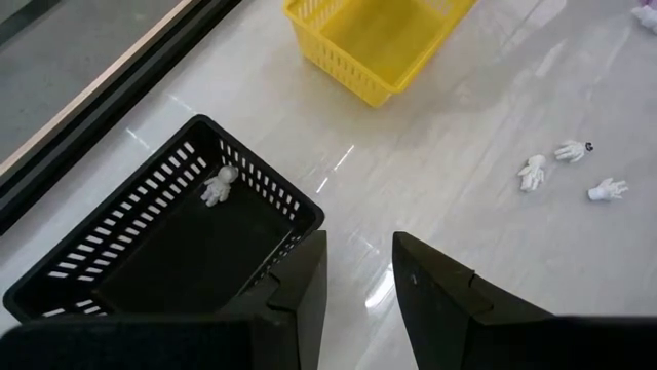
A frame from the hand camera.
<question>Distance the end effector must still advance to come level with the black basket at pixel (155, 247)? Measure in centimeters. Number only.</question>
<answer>12.0</answer>
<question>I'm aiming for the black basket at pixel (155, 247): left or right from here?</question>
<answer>left</answer>
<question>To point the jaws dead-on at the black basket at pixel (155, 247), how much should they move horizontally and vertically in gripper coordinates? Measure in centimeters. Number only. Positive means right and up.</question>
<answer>[-14.2, -7.0]</answer>
